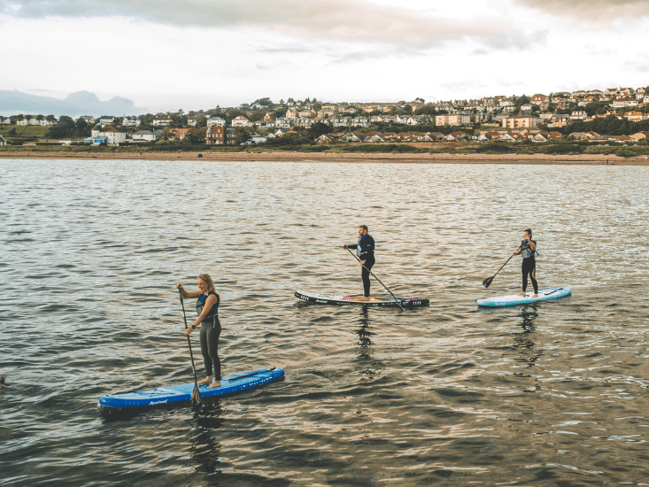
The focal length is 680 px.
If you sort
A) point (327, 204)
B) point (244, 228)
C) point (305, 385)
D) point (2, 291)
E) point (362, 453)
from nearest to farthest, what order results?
1. point (362, 453)
2. point (305, 385)
3. point (2, 291)
4. point (244, 228)
5. point (327, 204)

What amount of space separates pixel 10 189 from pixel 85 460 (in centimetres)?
7252

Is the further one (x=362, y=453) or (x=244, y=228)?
(x=244, y=228)

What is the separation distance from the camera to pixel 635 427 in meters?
11.5

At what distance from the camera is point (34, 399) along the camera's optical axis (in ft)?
46.5

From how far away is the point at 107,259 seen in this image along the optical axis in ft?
103

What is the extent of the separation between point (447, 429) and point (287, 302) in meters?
11.0

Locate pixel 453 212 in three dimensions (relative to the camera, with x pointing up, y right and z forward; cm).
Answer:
(241, 995, 5154)

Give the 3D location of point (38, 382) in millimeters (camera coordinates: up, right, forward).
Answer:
(-2886, -5858, 15176)

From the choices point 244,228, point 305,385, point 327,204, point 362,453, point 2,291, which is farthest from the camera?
point 327,204

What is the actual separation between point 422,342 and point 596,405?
5543 mm

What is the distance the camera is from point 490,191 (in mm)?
72495

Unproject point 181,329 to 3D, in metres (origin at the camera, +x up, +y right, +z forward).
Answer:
(-2.34, -3.79, 19.20)

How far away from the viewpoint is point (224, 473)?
1068 cm

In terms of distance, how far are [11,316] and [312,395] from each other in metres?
11.3

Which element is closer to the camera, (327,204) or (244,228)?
(244,228)

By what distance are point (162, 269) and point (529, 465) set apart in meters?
20.7

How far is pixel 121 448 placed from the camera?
11.8m

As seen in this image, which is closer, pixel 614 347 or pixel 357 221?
pixel 614 347

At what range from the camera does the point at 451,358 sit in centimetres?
1590

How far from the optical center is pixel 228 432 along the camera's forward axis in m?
12.2

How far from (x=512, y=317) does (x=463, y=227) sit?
906 inches

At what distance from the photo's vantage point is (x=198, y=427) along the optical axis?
1256cm
